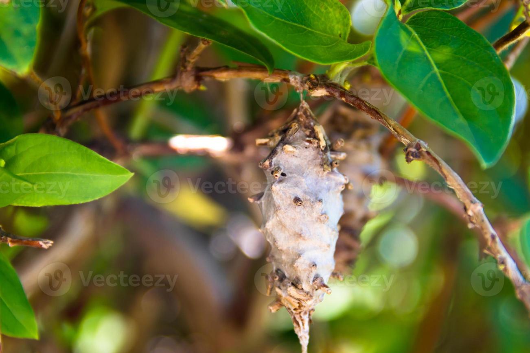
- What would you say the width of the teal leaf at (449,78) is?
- 1.9 cm.
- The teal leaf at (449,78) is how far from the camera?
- 14.6 cm.
